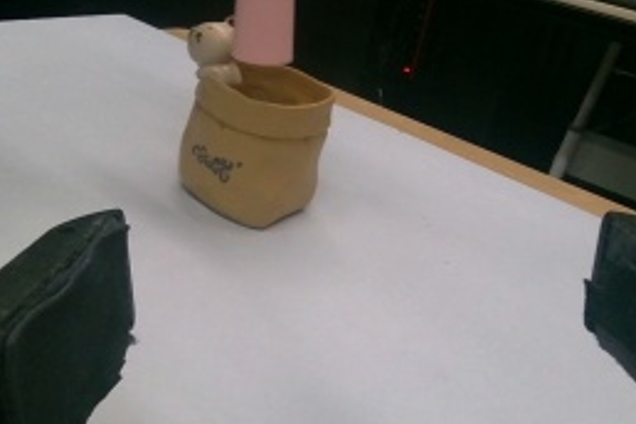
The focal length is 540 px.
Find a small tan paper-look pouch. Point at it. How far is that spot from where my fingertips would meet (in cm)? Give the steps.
Where the fingertips would meet: at (354, 230), depth: about 11.2 cm
Small tan paper-look pouch: at (260, 119), depth: about 27.5 cm
Ahead = object depth - fingertip depth = 27.5 - 11.2 = 16.3 cm
Right of the fingertips: about -3.5 cm
Down from the fingertips: about -4.7 cm
Distance = sqrt(ahead^2 + right^2 + down^2) = sqrt(16.3^2 + (-3.5)^2 + (-4.7)^2) = 17.3 cm
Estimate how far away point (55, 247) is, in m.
0.076
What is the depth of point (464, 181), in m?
0.425
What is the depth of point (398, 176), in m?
0.410
